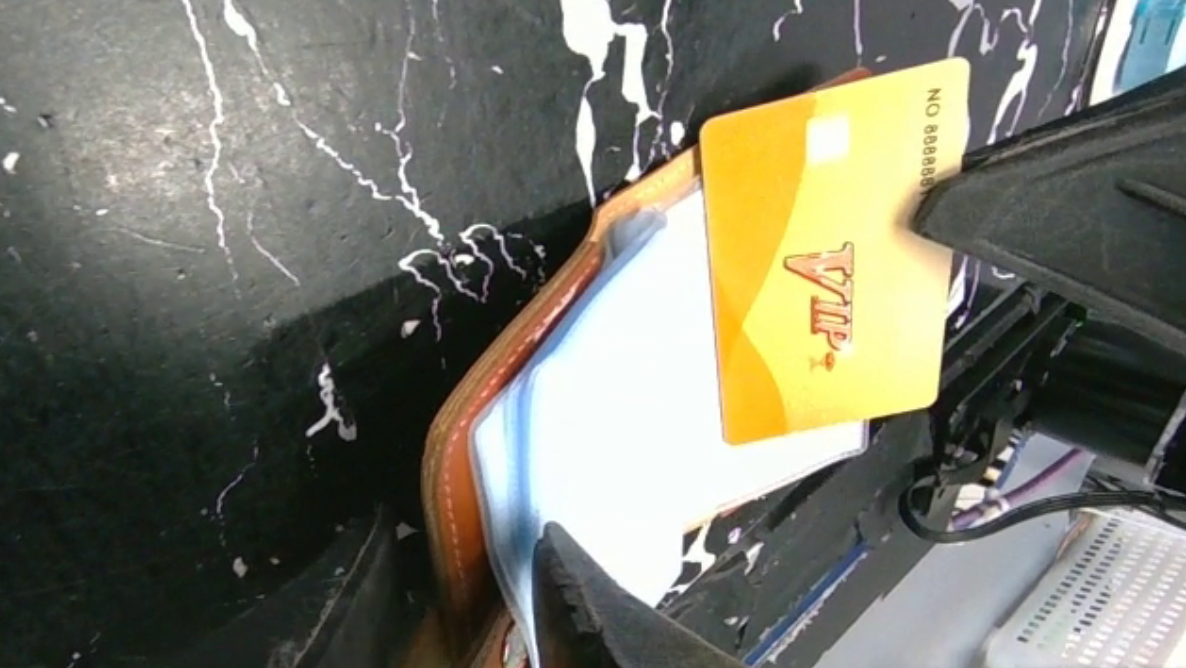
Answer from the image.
The longest measurement of the orange-gold credit card is around 77 millimeters.
The width of the orange-gold credit card is 50 millimeters.
